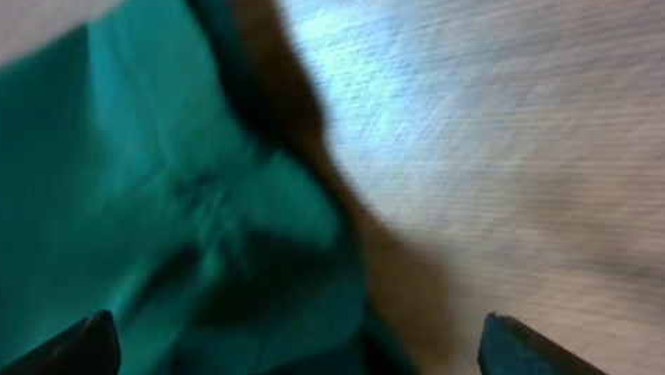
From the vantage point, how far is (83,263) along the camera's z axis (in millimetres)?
186

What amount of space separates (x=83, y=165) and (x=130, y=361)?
3.48 inches

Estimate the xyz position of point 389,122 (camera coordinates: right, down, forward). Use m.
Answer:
(0.019, -0.022, 0.156)

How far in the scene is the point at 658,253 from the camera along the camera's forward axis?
0.386 feet

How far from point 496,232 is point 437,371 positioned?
60 mm

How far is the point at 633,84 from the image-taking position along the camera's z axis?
0.112 m

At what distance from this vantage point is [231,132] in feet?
0.543

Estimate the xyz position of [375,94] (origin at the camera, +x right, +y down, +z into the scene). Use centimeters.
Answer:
(1.5, -3.2, 15.6)

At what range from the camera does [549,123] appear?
0.411 ft

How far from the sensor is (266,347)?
0.163 metres

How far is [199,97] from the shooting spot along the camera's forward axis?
16.8cm

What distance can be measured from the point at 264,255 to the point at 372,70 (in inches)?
2.99

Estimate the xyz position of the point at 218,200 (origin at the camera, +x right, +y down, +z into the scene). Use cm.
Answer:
(-4.3, 0.5, 16.8)

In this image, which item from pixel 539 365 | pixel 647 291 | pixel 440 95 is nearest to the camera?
pixel 539 365

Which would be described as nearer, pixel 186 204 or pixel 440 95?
pixel 440 95

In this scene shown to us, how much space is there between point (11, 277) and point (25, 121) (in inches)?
2.69

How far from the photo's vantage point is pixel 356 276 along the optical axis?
0.557ft

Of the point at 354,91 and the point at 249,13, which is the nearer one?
the point at 354,91

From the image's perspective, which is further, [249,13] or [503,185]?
[249,13]

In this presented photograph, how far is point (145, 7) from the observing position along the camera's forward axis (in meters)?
0.175

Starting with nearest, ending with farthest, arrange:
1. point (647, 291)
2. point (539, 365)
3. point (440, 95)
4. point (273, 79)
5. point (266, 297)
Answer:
point (539, 365)
point (647, 291)
point (440, 95)
point (266, 297)
point (273, 79)

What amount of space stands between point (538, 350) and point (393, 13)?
4.24 inches
